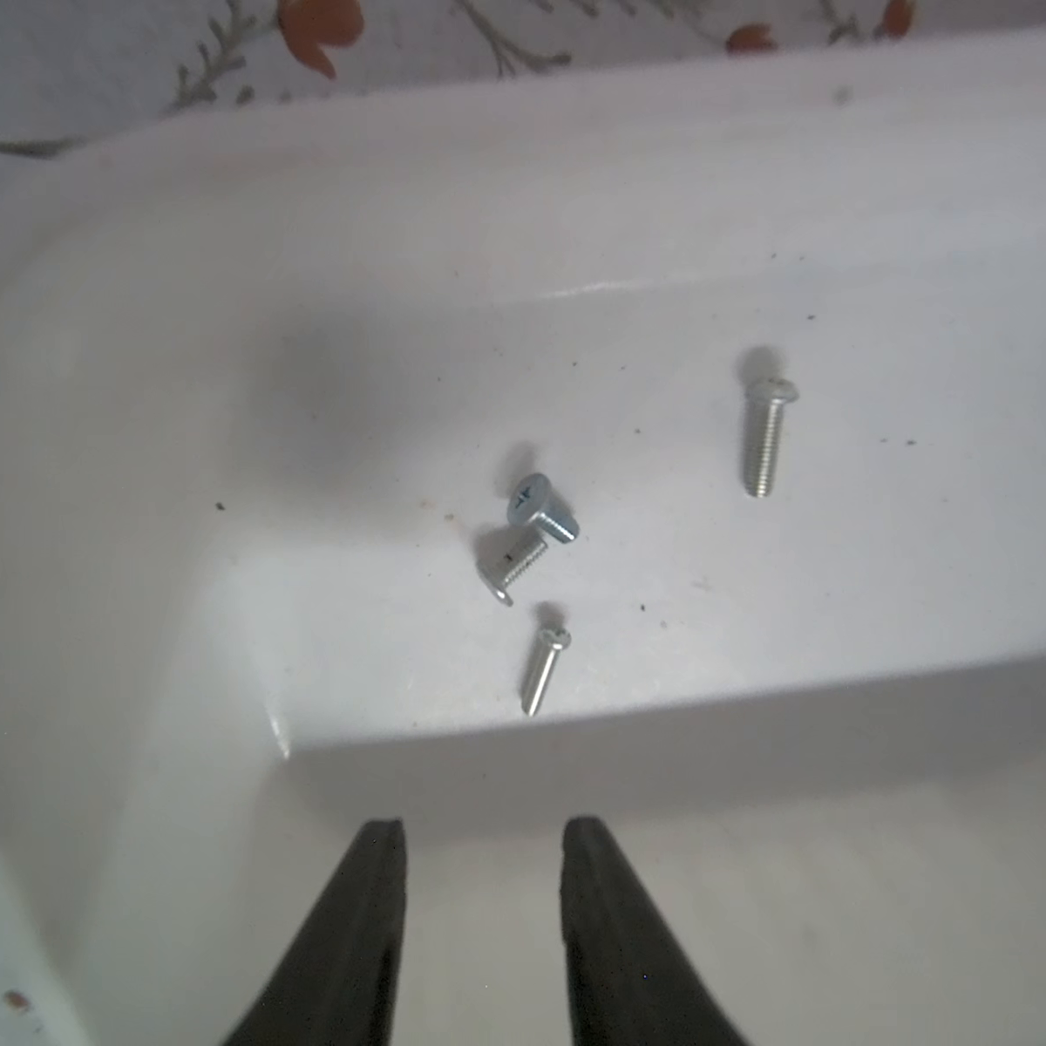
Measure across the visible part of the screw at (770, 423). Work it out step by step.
True size: about 2.2 cm
Opposite edges: (769, 494), (772, 378)
Size in pixels = sqrt((772 - 769)^2 + (494 - 378)^2) = 116 px
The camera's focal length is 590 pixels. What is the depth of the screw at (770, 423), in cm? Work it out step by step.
Distance = focal length * true size / size in pixels = 590 * 2.2 / 116 = 11.2 cm
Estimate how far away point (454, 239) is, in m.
0.108
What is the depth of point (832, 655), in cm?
13.6
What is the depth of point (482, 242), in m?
0.109
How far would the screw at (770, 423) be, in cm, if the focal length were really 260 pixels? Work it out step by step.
Distance = focal length * true size / size in pixels = 260 * 2.2 / 116 = 4.9 cm
